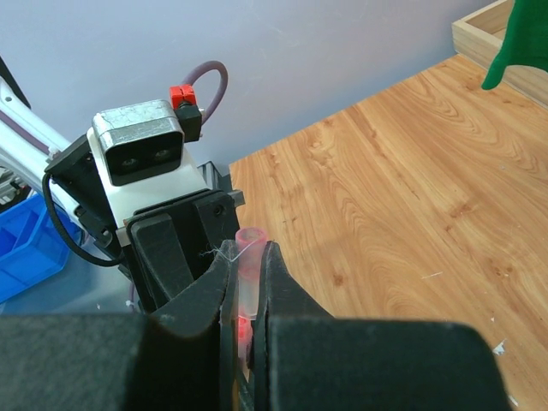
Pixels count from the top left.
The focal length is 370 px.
Question: From the camera, how far is the surface at (419, 294) (mm)? Roughly is fine.
Answer: It's 392 millimetres away.

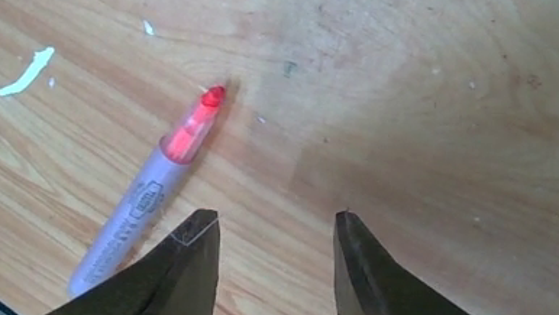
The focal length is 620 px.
Question: From the camera, how far is the surface at (459, 116) (mm)? Roughly is fine.
Answer: It's 142 millimetres away.

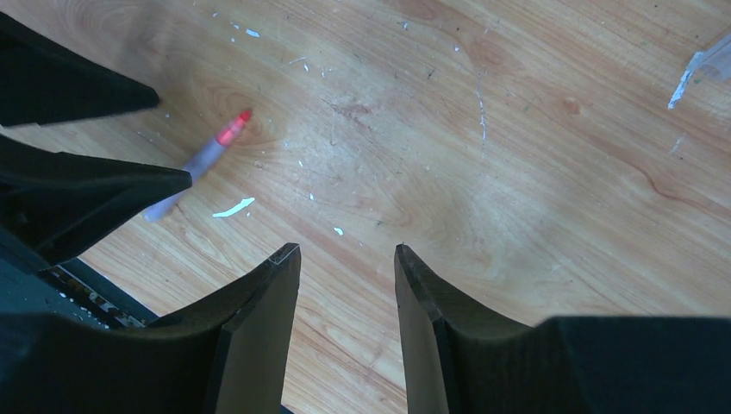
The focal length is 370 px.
Question: From the camera, how far is the surface at (492, 194) (mm)? Roughly is fine.
Answer: It's 200 millimetres away.

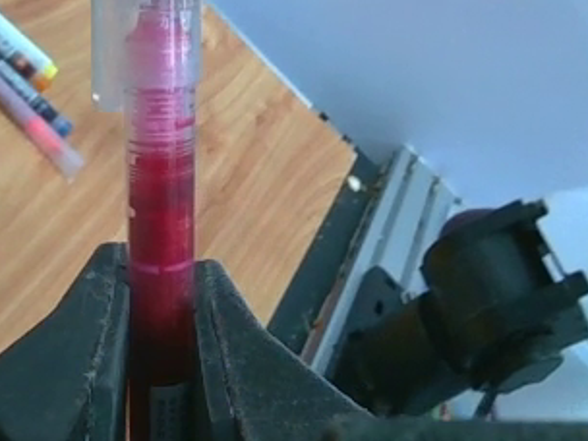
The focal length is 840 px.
Question: From the camera, how far is the surface at (140, 380) (mm)? Roughly is fine.
Answer: It's 114 millimetres away.

